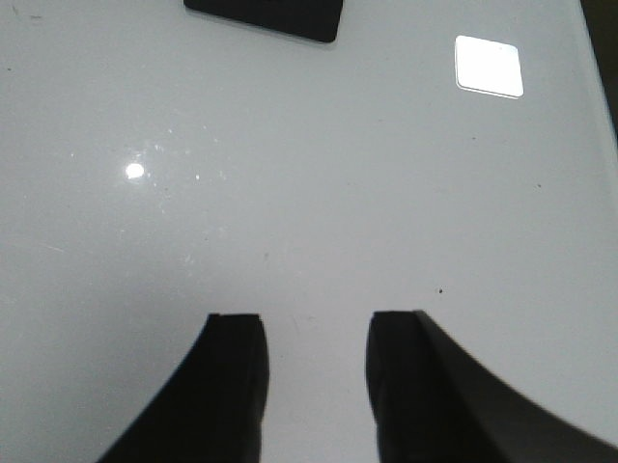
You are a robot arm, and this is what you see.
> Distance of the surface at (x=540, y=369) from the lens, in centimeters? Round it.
38 cm.
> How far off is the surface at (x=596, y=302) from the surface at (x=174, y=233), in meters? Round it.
0.37 m.
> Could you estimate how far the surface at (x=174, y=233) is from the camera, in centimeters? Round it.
39 cm.
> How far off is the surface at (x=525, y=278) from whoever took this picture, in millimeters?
420 mm.
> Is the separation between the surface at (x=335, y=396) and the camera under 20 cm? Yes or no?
No.
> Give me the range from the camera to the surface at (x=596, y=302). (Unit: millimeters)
420 mm.
